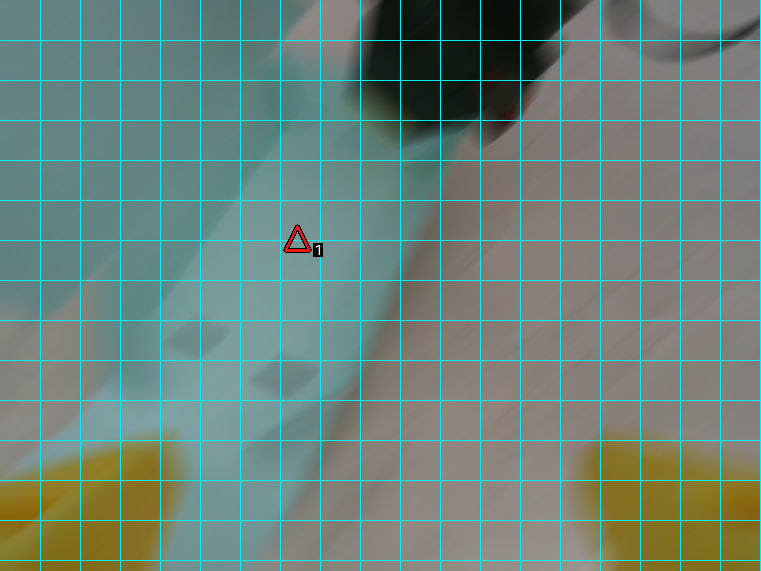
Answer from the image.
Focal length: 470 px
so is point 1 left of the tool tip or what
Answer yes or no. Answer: yes
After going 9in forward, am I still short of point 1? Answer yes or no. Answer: no
